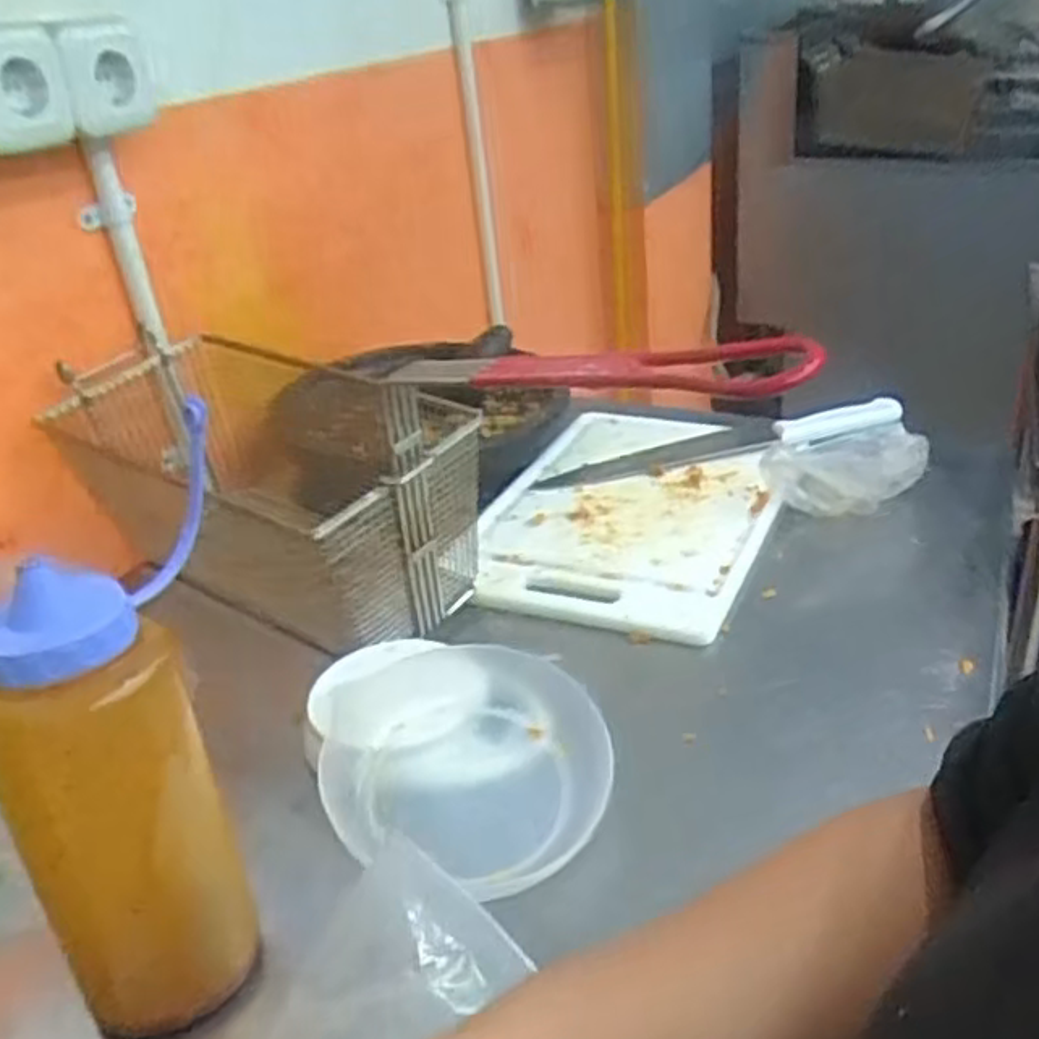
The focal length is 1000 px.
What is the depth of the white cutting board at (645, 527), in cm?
89.8
